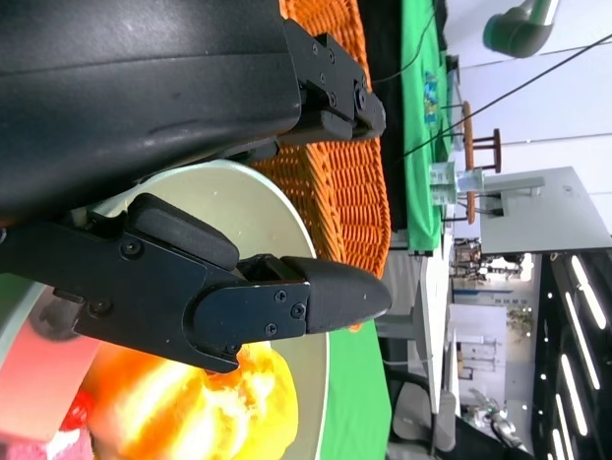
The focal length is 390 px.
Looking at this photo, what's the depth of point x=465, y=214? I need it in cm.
106.2cm or so.
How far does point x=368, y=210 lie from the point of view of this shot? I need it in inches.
It's roughly 18.1in from the lens.
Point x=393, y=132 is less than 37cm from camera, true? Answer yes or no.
No
